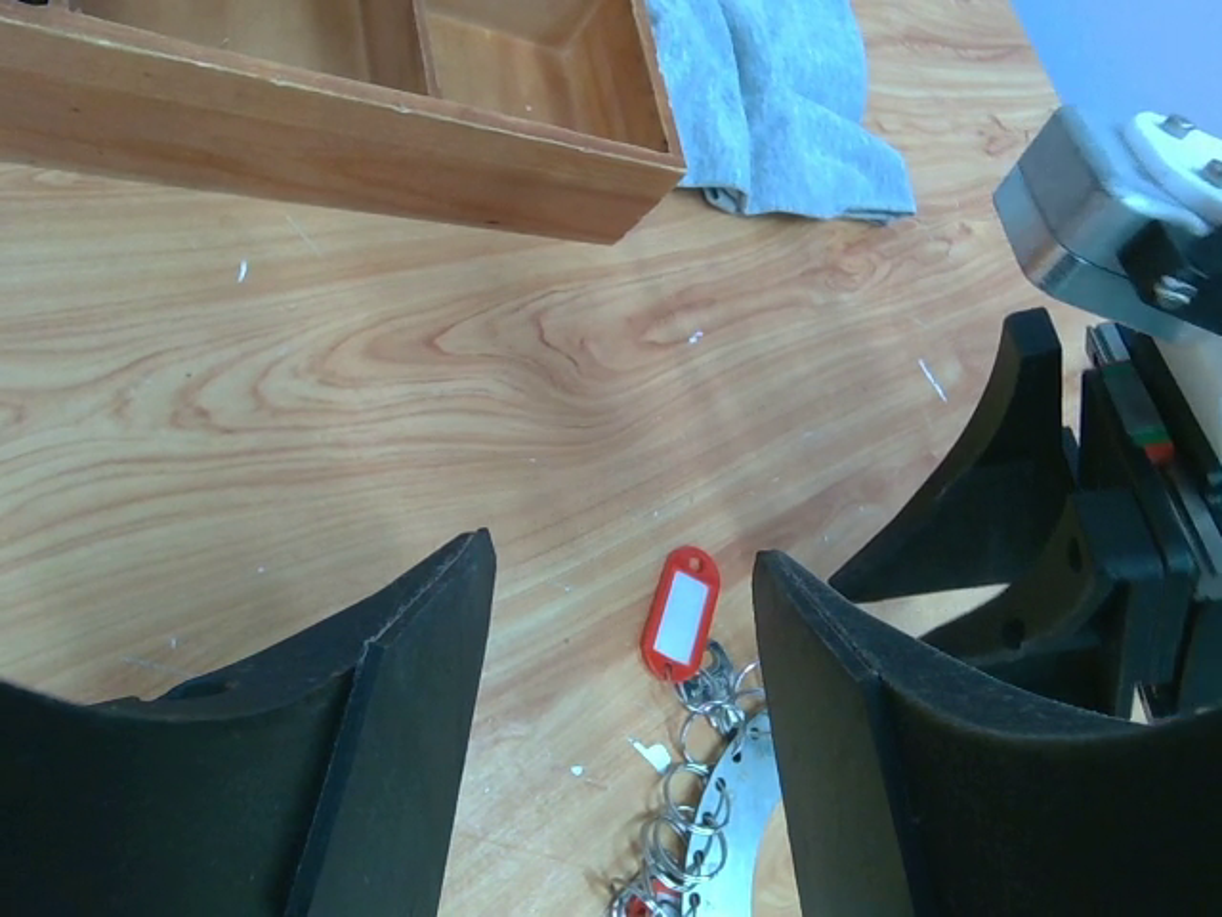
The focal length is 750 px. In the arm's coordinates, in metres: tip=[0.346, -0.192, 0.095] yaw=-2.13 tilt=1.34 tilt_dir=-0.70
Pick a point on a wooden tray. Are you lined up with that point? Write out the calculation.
Wooden tray: pixel (316, 96)
Where the gripper would land if lowered vertically: (471, 630)
Gap right in the image ≈ -0.075 m
Gap up in the image ≈ 0.116 m
Image right, in the arm's axes = (cos(yaw), sin(yaw)) = (cos(-2.13), sin(-2.13)) = (-0.531, -0.848)
Image up, in the arm's axes = (-sin(yaw), cos(yaw)) = (0.848, -0.531)
Move = gap right × image right + gap up × image up = -0.075 × (-0.531, -0.848) + 0.116 × (0.848, -0.531) = (0.138, 0.002) m
Target = tip + move = (0.346, -0.192) + (0.138, 0.002) = (0.484, -0.190) m
Distance to move = √(0.138² + 0.002²) = 0.138 m
Lined up (within 0.02 m)? 0.138 ≥ 0.02, so no
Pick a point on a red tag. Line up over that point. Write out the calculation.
Red tag: pixel (684, 600)
Where the gripper would land if lowered vertically: (471, 630)
Gap right in the image ≈ 0.074 m
Gap up in the image ≈ 0.019 m
Image right, in the arm's axes = (cos(yaw), sin(yaw)) = (cos(-2.13), sin(-2.13)) = (-0.531, -0.848)
Image up, in the arm's axes = (-sin(yaw), cos(yaw)) = (0.848, -0.531)
Move = gap right × image right + gap up × image up = 0.074 × (-0.531, -0.848) + 0.019 × (0.848, -0.531) = (-0.023, -0.073) m
Target = tip + move = (0.346, -0.192) + (-0.023, -0.073) = (0.323, -0.265) m
Distance to move = √((-0.023)² + (-0.073)²) = 0.077 m
Lined up before the move (within 0.02 m)? 0.077 ≥ 0.02, so no
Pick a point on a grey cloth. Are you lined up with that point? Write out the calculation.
Grey cloth: pixel (766, 75)
Where the gripper would land if lowered vertically: (471, 630)
Gap right in the image ≈ 0.096 m
Gap up in the image ≈ 0.256 m
Image right, in the arm's axes = (cos(yaw), sin(yaw)) = (cos(-2.13), sin(-2.13)) = (-0.531, -0.848)
Image up, in the arm's axes = (-sin(yaw), cos(yaw)) = (0.848, -0.531)
Move = gap right × image right + gap up × image up = 0.096 × (-0.531, -0.848) + 0.256 × (0.848, -0.531) = (0.166, -0.217) m
Target = tip + move = (0.346, -0.192) + (0.166, -0.217) = (0.512, -0.409) m
Distance to move = √(0.166² + (-0.217)²) = 0.273 m
Lined up (within 0.02 m)? 0.273 ≥ 0.02, so no
